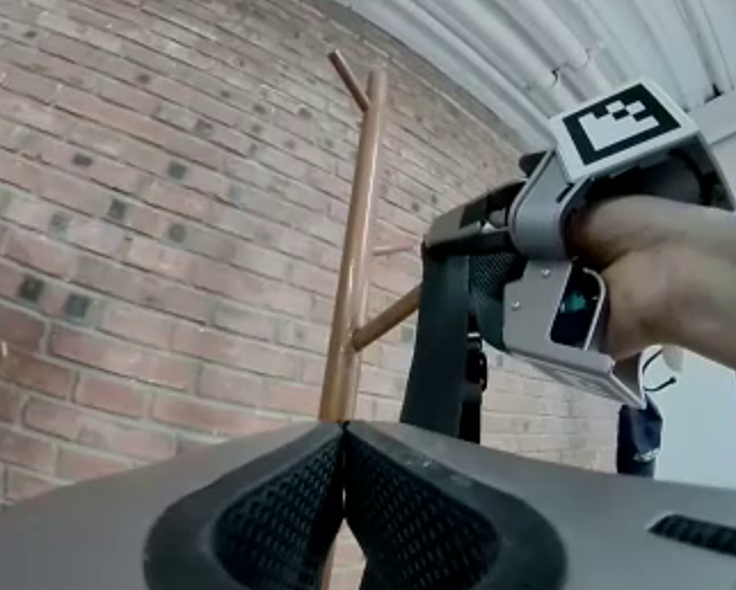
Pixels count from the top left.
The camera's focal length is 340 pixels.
1. So how far away from us is the coat rack located at (357, 222) in this picture?
approximately 358 millimeters
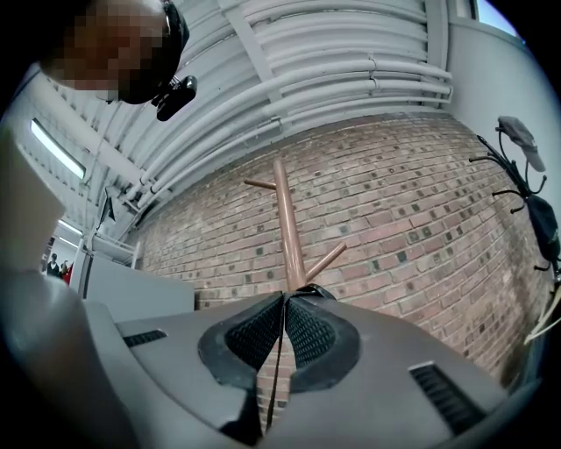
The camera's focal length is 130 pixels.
2. So how far away from us is the coat rack located at (287, 229) in this picture?
approximately 228 millimeters
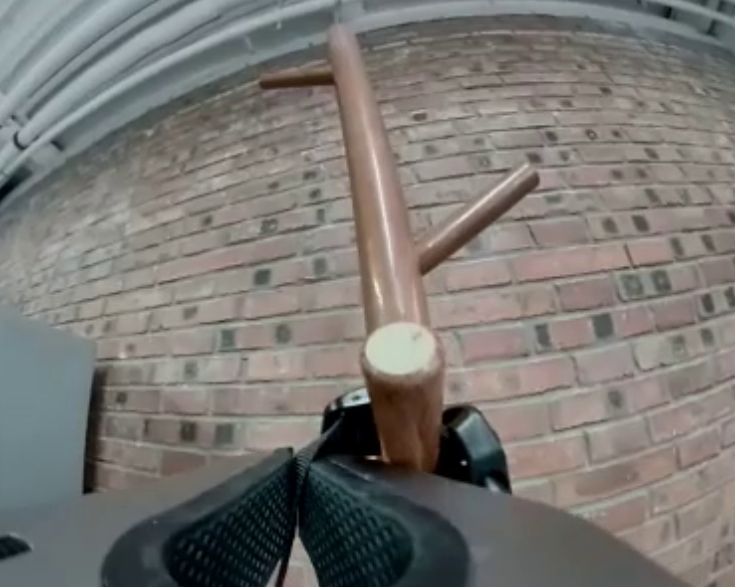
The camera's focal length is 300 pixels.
3. So how far away from us is the peg located at (401, 363) in this picture?
approximately 70 millimeters
